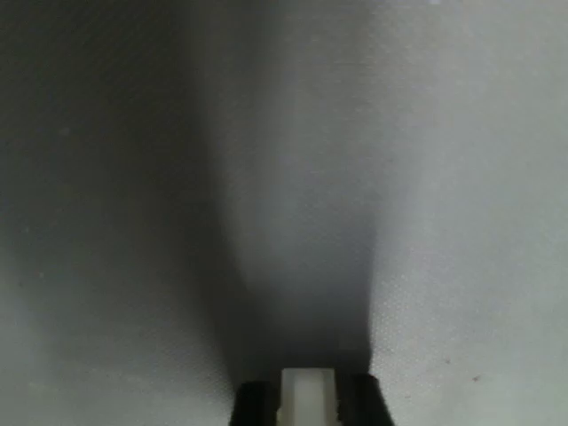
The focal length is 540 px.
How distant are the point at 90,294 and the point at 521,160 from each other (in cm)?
7.4

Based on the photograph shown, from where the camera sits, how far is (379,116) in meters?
0.08

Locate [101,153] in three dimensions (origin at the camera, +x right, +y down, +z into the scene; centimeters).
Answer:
(-2.7, -0.9, 8.0)

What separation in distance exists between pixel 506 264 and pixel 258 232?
1.64 inches

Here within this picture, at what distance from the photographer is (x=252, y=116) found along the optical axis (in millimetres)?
77

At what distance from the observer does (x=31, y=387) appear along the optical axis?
10.7cm

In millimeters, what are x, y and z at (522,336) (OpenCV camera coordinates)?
(43, 22, 99)

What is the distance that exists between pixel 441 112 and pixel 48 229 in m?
0.06

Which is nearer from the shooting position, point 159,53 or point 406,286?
point 159,53

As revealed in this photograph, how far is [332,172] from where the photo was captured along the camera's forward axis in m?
0.08

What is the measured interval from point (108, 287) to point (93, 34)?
0.04 metres

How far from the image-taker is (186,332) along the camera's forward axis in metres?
0.10

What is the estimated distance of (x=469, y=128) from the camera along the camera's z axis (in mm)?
78

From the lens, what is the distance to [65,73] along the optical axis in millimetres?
74

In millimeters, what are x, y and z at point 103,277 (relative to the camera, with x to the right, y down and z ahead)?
(-31, 11, 93)

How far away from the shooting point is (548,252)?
8.9 cm

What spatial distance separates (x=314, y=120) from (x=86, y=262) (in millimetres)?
45

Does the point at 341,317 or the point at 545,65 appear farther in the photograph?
the point at 341,317

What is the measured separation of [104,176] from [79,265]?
0.02 meters

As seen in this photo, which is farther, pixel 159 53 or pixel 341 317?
pixel 341 317

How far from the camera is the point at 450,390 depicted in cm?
10.7
